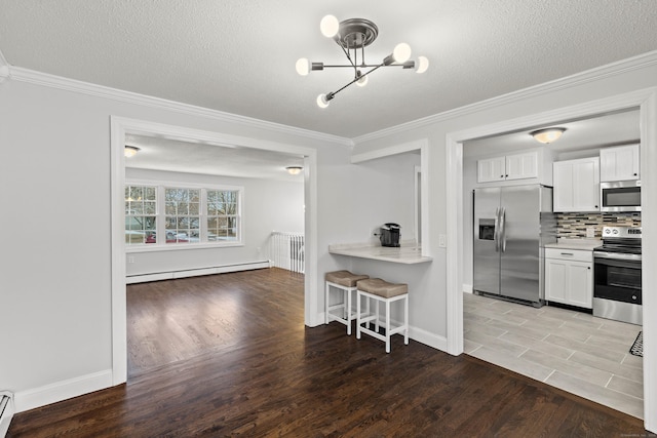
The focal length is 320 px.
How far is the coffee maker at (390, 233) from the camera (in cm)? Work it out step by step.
Endpoints: (390, 222), (390, 247)
True size ≈ 32.2 cm
Apparent size = 247 − 222 = 25 px
Distance from the camera = focal length × true size ÷ apparent size = 320 × 32.2 ÷ 25 = 412.2 cm
